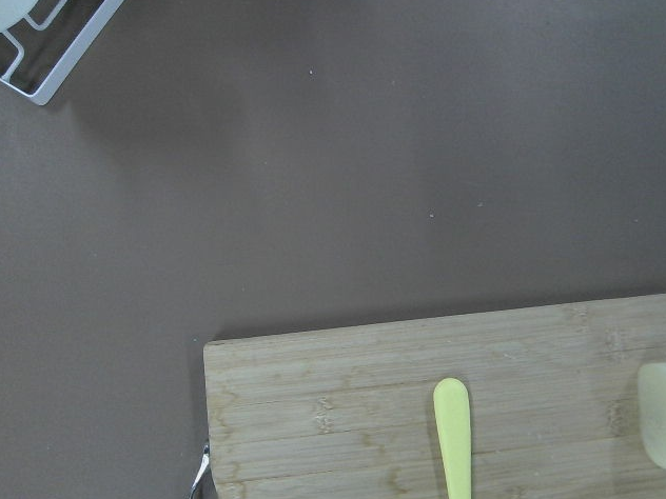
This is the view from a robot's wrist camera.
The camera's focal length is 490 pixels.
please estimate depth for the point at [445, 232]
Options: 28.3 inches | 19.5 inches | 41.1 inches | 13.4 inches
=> 13.4 inches
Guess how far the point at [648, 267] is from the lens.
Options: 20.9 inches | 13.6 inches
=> 13.6 inches
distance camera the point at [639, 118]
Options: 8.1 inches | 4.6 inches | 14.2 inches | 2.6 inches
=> 14.2 inches
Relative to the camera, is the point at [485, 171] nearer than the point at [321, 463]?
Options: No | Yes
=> No
